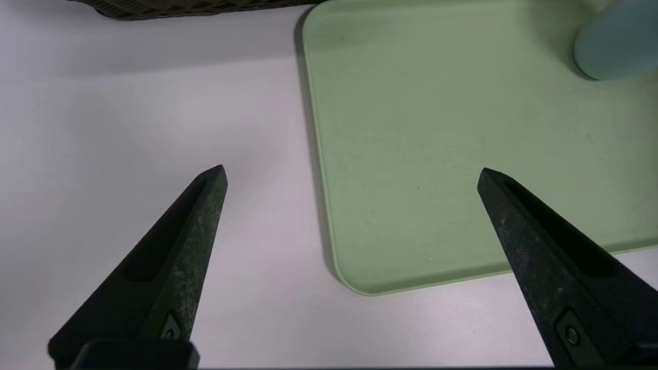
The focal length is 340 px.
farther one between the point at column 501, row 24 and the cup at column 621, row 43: The point at column 501, row 24
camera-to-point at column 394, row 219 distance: 30.9 centimetres
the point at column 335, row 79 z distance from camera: 31.8 centimetres
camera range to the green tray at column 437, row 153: 32.0 centimetres
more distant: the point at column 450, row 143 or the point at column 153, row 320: The point at column 450, row 143
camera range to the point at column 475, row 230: 31.5 centimetres
